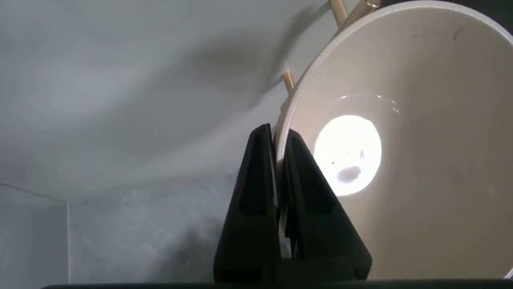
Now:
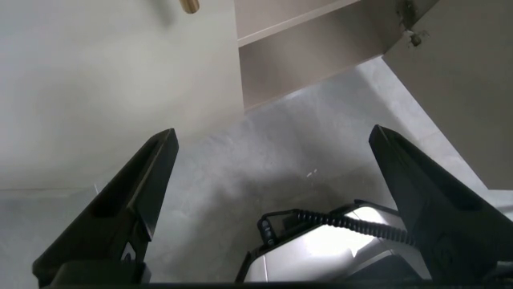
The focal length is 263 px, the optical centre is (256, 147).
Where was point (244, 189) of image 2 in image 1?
[215, 235]
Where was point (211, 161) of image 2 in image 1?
[191, 203]
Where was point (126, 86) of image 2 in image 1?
[193, 136]
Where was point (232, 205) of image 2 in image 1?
[200, 248]
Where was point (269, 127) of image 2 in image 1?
hidden
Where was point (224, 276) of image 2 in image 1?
out of view
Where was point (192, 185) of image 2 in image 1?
[168, 222]
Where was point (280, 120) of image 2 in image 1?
hidden
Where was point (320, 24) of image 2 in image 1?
hidden
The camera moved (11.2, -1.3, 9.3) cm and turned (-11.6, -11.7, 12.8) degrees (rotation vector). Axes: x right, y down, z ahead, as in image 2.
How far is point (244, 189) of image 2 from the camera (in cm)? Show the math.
In image 1: (215, 235)
Lens distortion: small
Corrected for the turn = (215, 235) rotated by (11.6, 11.7, -12.8) degrees = (283, 179)
Parallax in x = 283 − 244 = 39 px
Pixels from centre = 283 − 256 = 27 px
Depth = (focal length × move right − pixels from centre × move ahead) ÷ parallax = (263 × 11.2 − 27 × 9.3) ÷ 39 = (2945.6 − 251.1) ÷ 39 = 2694.5 ÷ 39 = 69.1 cm
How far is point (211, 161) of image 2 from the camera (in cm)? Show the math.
In image 1: (191, 203)
Lens distortion: small
Corrected for the turn = (191, 203) rotated by (11.6, 11.7, -12.8) degrees = (254, 155)
Parallax in x = 254 − 211 = 43 px
Pixels from centre = 254 − 256 = -2 px
Depth = (focal length × move right − pixels from centre × move ahead) ÷ parallax = (263 × 11.2 − (-2) × 9.3) ÷ 43 = (2945.6 − (-18.6)) ÷ 43 = 2964.2 ÷ 43 = 68.9 cm
